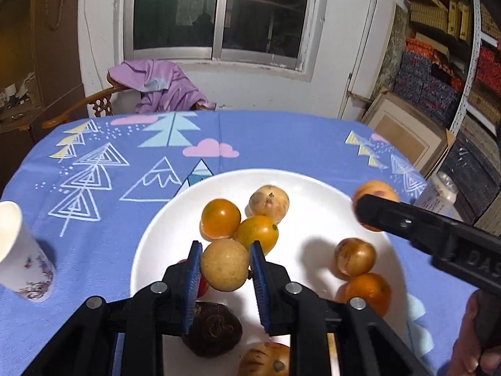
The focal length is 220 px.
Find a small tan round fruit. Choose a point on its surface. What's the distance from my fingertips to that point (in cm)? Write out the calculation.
Where the fingertips would meet: pixel (224, 250), depth ≈ 13.1 cm
Small tan round fruit: pixel (225, 269), depth ≈ 10.0 cm
Ahead = object depth - fingertip depth = 10.0 - 13.1 = -3.1 cm
Right of the fingertips ≈ 0.0 cm
Down from the fingertips ≈ 0.2 cm
Distance = √(ahead² + right² + down²) = √((-3.1)² + 0.0² + 0.2²) = 3.1 cm
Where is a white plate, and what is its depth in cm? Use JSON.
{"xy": [159, 230], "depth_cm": 18.2}
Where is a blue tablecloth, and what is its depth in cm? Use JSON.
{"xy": [281, 139], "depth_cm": 37.8}
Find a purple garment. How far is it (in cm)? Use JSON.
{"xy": [159, 85], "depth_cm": 79.3}
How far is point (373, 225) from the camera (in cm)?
10.6
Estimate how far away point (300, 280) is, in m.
0.183
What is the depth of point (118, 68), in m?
0.751
